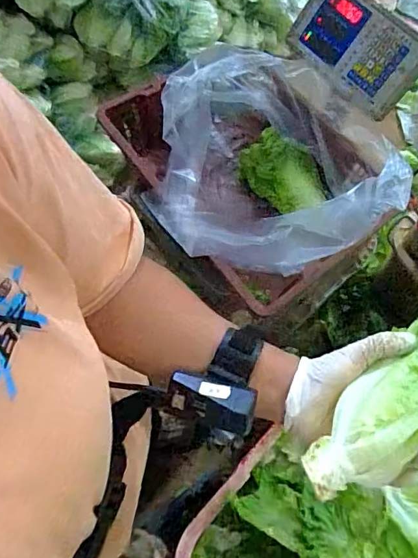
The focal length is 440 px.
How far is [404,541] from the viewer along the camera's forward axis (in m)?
0.65

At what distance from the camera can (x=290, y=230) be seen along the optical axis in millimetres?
573

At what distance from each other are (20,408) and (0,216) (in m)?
0.10

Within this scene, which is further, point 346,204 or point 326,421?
point 346,204

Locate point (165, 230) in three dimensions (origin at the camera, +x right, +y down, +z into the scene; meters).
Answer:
(-0.057, -0.070, 0.618)

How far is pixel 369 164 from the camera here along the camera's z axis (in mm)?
713

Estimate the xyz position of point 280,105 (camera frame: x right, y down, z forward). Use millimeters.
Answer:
(122, -298, 714)

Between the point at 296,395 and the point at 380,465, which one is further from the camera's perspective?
the point at 296,395

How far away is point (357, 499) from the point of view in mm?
696

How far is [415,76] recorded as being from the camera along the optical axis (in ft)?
2.09

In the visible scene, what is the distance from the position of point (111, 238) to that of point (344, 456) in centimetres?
24.3

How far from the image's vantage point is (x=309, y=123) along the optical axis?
72.6 centimetres

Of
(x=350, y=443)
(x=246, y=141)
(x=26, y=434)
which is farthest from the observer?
(x=246, y=141)

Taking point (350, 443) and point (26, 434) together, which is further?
point (350, 443)

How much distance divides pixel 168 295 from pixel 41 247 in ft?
0.51

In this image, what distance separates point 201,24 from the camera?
1.35m

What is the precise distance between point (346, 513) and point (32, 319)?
627 mm

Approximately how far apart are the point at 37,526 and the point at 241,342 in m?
0.19

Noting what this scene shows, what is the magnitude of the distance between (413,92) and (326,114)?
3.764ft

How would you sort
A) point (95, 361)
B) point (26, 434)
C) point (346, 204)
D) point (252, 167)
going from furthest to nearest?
1. point (252, 167)
2. point (346, 204)
3. point (95, 361)
4. point (26, 434)

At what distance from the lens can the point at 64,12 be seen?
126.6 cm

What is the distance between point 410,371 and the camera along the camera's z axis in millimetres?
346

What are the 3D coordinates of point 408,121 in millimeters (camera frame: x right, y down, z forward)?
(808, -636, 1623)
